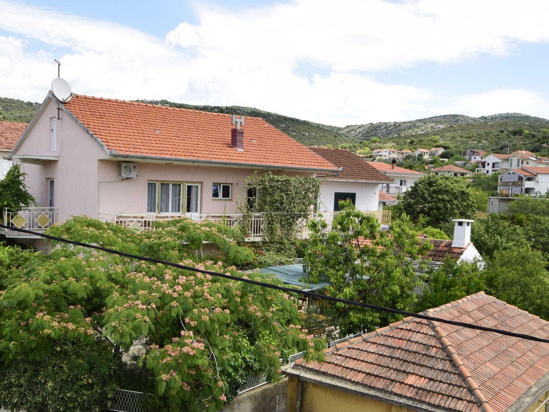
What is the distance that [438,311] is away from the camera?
1062 centimetres

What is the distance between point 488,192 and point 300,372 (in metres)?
68.4

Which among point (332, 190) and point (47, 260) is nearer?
point (47, 260)

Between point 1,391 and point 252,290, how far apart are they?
492 centimetres

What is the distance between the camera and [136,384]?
9.62 metres

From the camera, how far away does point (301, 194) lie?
20667 millimetres

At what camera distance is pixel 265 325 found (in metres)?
9.20

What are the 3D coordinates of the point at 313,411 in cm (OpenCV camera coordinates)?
(75, 394, 949)

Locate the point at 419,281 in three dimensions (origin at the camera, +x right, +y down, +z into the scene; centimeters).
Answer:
(391, 204, 1336)

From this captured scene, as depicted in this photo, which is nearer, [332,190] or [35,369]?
[35,369]

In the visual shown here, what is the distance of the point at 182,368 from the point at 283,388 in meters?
3.36

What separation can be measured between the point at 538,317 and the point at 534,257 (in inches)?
227

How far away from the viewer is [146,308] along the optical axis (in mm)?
8353

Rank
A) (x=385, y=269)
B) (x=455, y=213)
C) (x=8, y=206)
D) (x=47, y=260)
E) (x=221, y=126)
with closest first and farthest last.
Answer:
(x=47, y=260) → (x=385, y=269) → (x=8, y=206) → (x=221, y=126) → (x=455, y=213)

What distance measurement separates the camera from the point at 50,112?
19810 millimetres

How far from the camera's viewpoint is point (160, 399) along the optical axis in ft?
29.2

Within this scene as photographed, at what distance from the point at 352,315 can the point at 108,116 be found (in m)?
12.2

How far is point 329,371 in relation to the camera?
9.31 meters

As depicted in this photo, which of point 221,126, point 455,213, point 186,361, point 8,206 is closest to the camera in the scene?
point 186,361

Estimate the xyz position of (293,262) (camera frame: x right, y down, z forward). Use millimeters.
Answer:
(722, 2170, 19086)

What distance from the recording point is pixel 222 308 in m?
9.15

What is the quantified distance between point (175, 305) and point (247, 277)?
176cm

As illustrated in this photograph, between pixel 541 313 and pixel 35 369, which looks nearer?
pixel 35 369
